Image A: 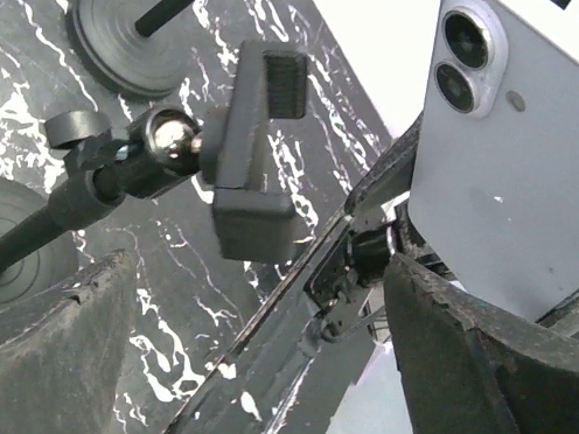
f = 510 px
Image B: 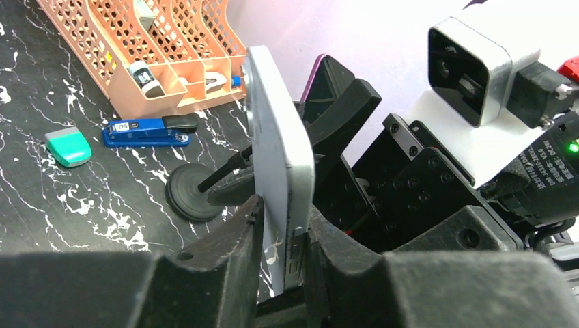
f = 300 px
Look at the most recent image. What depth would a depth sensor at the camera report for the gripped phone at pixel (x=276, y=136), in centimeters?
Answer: 8.9 centimeters
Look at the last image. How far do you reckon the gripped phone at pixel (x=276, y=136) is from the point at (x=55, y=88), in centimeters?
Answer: 53.0 centimeters
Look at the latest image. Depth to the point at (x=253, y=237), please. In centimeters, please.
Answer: 10.9 centimeters
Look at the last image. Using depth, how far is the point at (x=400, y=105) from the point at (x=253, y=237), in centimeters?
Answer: 65.9 centimeters
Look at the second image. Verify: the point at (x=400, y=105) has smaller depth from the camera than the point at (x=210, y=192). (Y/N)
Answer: N
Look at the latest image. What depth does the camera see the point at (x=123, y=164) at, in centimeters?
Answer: 47.3 centimeters
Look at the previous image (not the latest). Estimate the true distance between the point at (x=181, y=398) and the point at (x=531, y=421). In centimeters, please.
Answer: 33.4 centimeters
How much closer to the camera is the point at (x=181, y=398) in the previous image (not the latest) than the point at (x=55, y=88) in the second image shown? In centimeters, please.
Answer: 9.2 centimeters
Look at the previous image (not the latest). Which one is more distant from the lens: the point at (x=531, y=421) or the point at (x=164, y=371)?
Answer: the point at (x=164, y=371)
